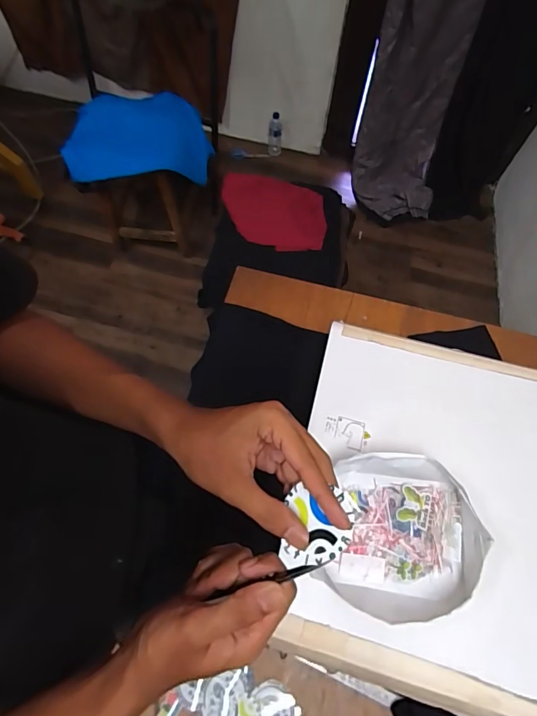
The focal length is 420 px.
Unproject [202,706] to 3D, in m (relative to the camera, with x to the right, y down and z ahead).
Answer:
(-0.082, 0.431, 0.607)

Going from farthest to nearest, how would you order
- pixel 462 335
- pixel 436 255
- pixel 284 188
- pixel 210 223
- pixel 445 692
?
pixel 436 255, pixel 210 223, pixel 284 188, pixel 462 335, pixel 445 692

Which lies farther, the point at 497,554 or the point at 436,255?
the point at 436,255

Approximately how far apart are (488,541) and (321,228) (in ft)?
2.92

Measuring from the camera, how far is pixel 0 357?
1.266 ft

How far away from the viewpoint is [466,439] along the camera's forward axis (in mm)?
581

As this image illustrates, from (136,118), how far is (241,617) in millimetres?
1567

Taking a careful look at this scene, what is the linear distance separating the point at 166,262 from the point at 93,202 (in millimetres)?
457

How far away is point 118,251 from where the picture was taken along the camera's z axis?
1.81 metres

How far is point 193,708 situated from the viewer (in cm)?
60.5

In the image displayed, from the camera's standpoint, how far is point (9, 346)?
1.274ft

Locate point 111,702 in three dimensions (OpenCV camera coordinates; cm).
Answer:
(-10.7, 23.0, 33.0)

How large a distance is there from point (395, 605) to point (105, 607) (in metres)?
0.31

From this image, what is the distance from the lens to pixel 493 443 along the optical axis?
1.891 ft

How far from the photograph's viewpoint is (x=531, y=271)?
197.3cm

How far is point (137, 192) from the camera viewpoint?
5.638 feet

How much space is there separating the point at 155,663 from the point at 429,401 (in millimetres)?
439

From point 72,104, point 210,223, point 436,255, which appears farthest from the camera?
point 72,104

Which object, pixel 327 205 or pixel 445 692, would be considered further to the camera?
pixel 327 205

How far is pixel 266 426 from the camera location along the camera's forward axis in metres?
0.33

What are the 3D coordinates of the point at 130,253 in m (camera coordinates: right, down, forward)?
(-0.606, -0.478, 1.801)

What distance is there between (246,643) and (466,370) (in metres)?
0.45

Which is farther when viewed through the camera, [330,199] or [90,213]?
[90,213]
